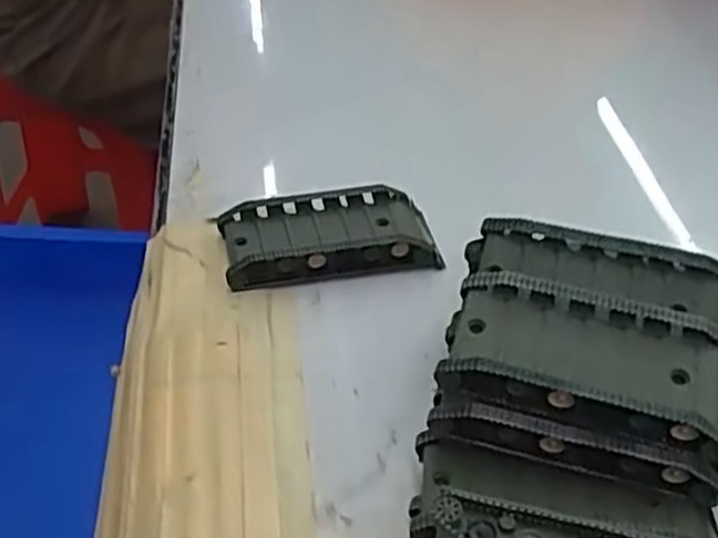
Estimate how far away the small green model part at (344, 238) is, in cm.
37.1
